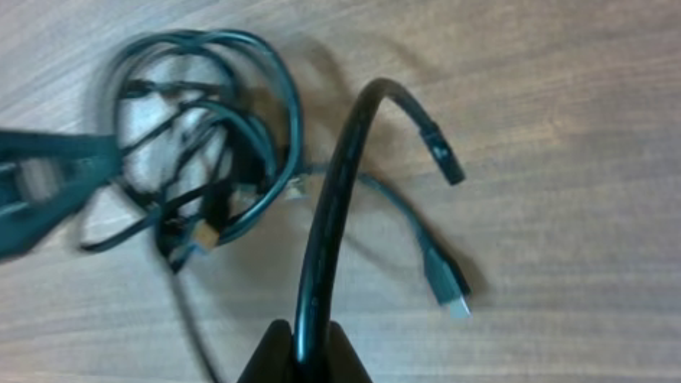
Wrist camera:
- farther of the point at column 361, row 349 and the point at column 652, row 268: point at column 361, row 349
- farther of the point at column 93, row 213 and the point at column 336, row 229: point at column 93, row 213
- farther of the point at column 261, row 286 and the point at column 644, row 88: point at column 261, row 286
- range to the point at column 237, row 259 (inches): 13.3
